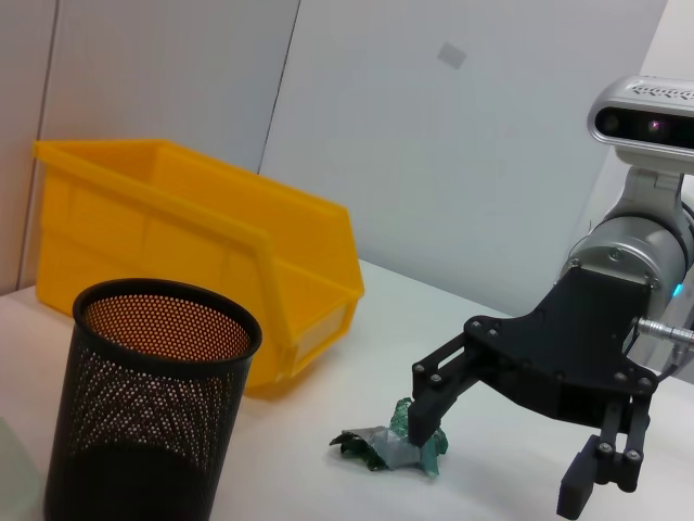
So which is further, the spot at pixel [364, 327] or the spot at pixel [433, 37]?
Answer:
Out of the spot at pixel [364, 327] and the spot at pixel [433, 37], the one further from the camera is the spot at pixel [433, 37].
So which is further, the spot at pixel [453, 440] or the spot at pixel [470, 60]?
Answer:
Out of the spot at pixel [453, 440] and the spot at pixel [470, 60], the one further from the camera is the spot at pixel [470, 60].
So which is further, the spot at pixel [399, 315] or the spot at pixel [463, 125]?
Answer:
Out of the spot at pixel [399, 315] and the spot at pixel [463, 125], the one further from the camera is the spot at pixel [463, 125].
